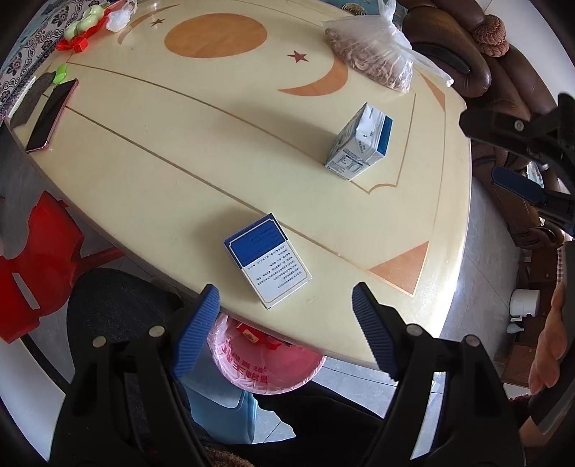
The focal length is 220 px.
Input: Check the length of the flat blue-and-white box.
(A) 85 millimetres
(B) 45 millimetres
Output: (A) 85 millimetres
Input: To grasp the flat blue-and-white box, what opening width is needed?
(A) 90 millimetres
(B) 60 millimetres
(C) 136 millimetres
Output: (B) 60 millimetres
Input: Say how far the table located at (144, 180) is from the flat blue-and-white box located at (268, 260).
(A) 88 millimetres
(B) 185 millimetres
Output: (B) 185 millimetres
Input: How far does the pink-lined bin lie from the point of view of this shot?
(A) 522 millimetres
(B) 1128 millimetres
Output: (A) 522 millimetres
